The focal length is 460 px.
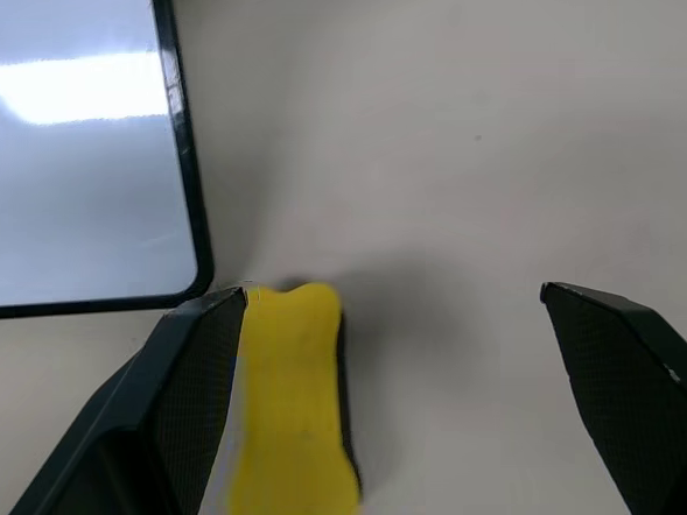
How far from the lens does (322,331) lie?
14.9cm

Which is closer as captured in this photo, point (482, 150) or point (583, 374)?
point (583, 374)

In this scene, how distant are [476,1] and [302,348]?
13.1cm

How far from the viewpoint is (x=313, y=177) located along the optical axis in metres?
0.15

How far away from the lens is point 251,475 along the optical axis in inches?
5.70

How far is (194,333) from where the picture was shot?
7.3 centimetres

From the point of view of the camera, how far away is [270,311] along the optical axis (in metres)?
0.14

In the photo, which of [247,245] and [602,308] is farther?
[247,245]

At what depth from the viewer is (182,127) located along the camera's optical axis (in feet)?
0.42

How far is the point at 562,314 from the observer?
0.10 meters

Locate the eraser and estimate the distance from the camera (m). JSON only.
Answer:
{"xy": [292, 406], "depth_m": 0.146}

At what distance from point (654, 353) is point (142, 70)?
0.13m

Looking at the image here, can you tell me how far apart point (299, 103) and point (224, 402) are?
0.10 metres

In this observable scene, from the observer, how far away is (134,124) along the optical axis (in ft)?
0.41

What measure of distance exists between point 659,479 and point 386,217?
10.8 cm

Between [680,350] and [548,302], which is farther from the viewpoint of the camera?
[548,302]

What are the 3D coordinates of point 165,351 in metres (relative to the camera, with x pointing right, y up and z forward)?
(-0.027, -0.014, 0.069)

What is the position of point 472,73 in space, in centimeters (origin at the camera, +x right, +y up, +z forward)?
(4.5, 6.4, 16.0)
